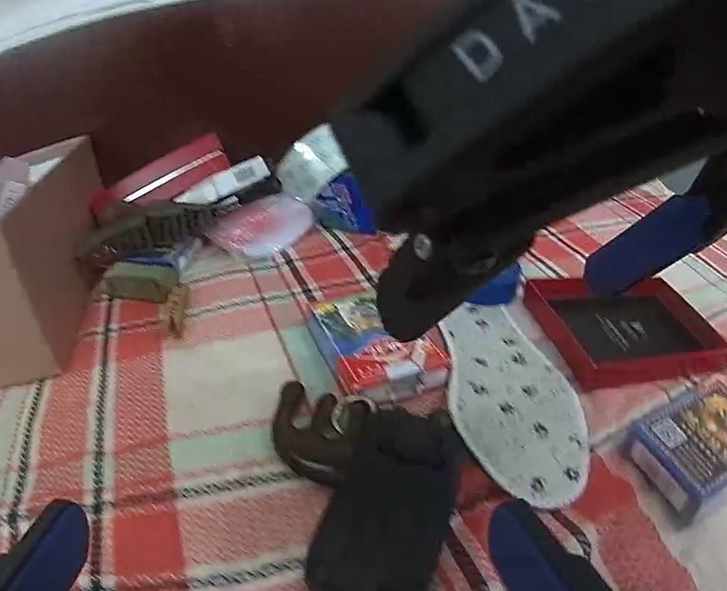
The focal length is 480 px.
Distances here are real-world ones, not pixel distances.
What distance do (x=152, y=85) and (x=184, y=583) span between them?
0.475m

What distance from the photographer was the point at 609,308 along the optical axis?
0.994 feet

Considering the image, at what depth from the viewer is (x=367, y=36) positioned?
1.621 ft

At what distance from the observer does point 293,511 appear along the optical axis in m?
0.176

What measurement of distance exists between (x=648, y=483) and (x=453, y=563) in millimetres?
104

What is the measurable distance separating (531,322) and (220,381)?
0.189 m

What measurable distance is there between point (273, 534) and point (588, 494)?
13.4 cm

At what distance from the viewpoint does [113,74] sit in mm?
422

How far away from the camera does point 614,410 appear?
0.224 m

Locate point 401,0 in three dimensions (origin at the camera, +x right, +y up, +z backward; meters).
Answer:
(0.058, 0.346, -0.486)

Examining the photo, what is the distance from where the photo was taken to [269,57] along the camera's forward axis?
1.548ft

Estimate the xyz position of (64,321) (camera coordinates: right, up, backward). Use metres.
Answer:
(-0.199, -0.012, -0.279)

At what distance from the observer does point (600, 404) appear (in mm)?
228

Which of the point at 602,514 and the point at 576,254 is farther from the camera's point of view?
the point at 576,254

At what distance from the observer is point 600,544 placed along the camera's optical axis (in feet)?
0.506

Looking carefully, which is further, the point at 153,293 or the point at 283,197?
the point at 283,197

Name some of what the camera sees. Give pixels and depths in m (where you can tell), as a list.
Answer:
- white patterned insole (520, 404): 0.226 m
- blue-and-red card box (376, 349)
- black pouch-like scale (380, 528)
- blue picture box (698, 446): 0.189 m
- red tray (628, 326): 0.284 m

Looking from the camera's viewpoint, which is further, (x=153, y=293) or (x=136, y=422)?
(x=153, y=293)
